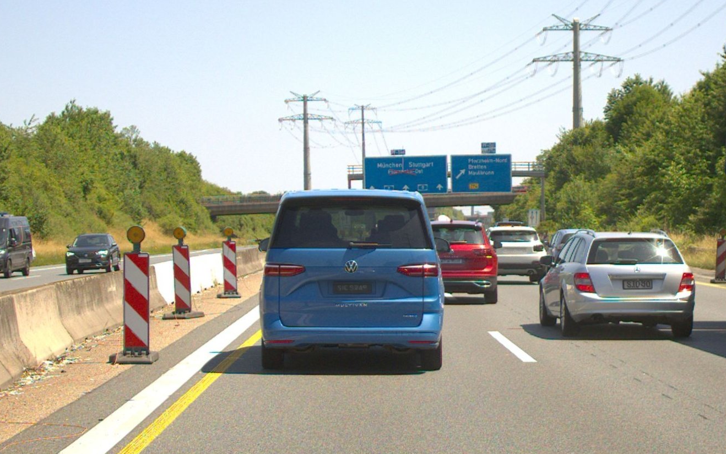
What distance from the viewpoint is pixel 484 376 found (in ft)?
62.1

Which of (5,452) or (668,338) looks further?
(668,338)

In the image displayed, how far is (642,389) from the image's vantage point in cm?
1730

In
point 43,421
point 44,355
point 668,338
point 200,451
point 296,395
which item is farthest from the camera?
point 668,338

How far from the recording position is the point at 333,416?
1489 centimetres

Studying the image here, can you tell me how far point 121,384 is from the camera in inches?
700

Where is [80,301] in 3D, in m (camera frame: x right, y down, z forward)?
(-3.63, 0.95, 24.35)

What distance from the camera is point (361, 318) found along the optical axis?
61.6ft

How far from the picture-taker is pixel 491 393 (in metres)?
17.0

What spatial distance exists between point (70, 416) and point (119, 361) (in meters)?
5.98

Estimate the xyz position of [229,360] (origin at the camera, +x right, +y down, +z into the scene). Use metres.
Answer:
(-1.47, 1.46, 20.85)

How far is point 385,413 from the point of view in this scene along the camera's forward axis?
15.2 meters

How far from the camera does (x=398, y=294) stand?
18.8 m

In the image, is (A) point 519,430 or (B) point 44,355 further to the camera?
(B) point 44,355

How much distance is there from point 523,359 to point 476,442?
26.2ft

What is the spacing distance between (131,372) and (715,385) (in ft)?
19.0

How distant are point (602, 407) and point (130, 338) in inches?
430

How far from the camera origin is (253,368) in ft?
66.4

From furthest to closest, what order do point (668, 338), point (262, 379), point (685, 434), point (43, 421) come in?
point (668, 338), point (262, 379), point (43, 421), point (685, 434)

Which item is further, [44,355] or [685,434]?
[44,355]

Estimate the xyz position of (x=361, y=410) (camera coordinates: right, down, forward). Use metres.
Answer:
(-0.02, 1.50, 15.55)

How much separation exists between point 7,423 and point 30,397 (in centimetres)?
230

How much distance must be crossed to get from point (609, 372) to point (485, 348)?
360cm
